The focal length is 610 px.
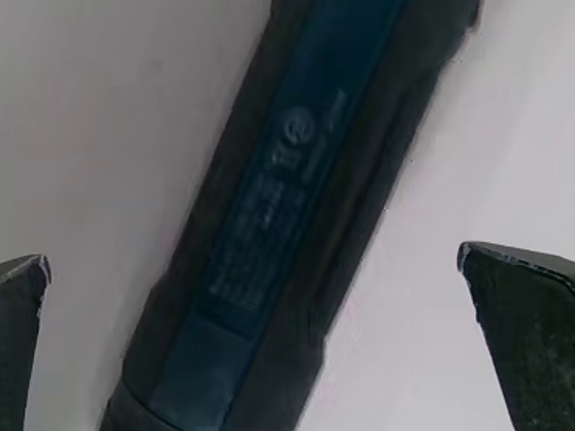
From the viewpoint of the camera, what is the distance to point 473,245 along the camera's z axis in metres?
0.10

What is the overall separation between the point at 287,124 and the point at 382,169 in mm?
21

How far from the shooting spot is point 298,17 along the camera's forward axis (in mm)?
118

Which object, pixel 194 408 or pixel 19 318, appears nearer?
pixel 19 318

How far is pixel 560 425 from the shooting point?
82mm

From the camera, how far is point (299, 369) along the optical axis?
0.12 m

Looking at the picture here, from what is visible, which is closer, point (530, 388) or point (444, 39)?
point (530, 388)

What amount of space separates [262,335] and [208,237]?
2.2 centimetres

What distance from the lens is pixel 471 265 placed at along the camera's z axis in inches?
4.10

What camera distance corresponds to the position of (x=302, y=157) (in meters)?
0.12

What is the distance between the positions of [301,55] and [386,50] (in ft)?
0.05

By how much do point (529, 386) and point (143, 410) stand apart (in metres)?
0.07

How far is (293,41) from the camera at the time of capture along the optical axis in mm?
117

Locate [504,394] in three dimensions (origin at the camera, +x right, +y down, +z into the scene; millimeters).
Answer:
(33, 27, 96)

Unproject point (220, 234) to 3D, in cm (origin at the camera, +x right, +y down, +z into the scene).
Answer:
(-1.3, 0.4, 11.7)

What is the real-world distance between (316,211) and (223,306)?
0.083 ft

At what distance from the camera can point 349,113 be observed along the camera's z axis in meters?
0.12

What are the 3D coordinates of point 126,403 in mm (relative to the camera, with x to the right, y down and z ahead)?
(-33, 39, 121)

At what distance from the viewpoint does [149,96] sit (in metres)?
0.14

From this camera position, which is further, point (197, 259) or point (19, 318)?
point (197, 259)
